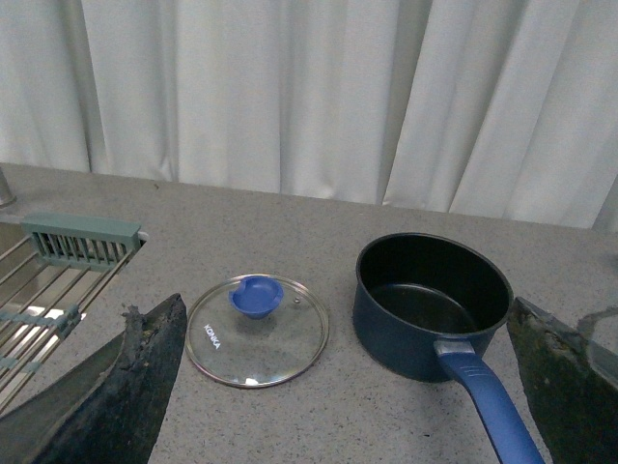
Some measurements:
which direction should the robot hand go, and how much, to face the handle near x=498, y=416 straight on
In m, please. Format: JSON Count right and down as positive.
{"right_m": 0.124, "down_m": 0.177}
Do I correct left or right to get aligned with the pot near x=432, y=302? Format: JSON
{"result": "right"}
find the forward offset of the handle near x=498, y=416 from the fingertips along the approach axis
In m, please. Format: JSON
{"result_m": 0.092}
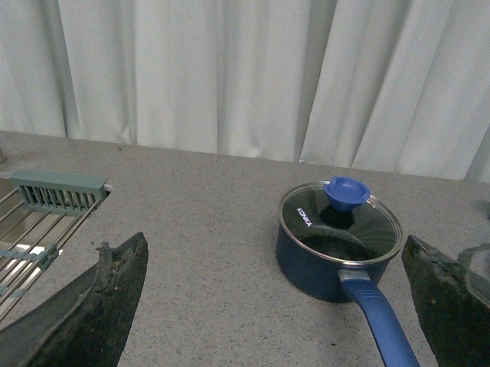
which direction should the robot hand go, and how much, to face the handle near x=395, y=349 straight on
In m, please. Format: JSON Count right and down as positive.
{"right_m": 0.115, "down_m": 0.176}
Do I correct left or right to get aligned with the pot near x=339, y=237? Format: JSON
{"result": "right"}
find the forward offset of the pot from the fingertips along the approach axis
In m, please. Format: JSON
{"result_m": 0.228}
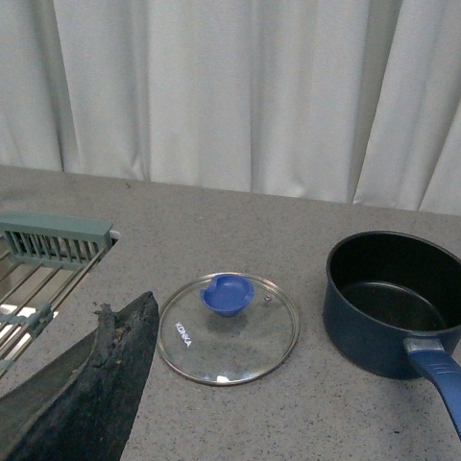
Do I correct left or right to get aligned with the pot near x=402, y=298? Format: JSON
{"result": "right"}
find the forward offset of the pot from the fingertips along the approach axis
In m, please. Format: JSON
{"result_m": 0.321}
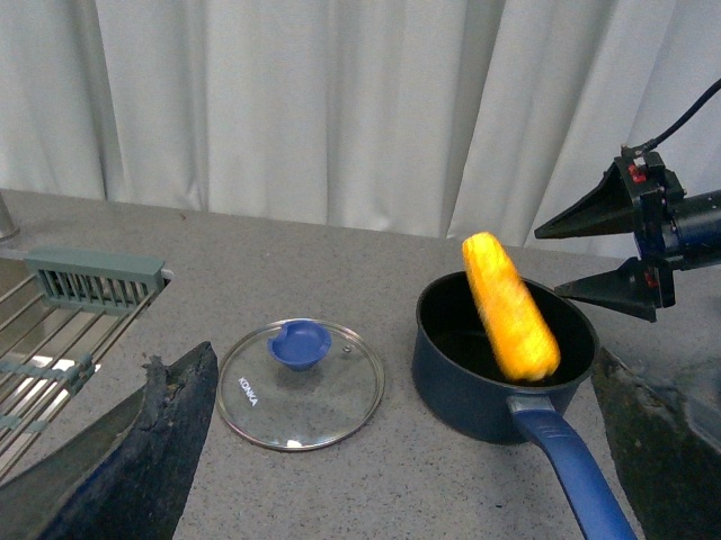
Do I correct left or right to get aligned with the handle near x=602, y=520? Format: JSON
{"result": "right"}
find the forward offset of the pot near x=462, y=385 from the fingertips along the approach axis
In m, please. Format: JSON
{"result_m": 0.204}
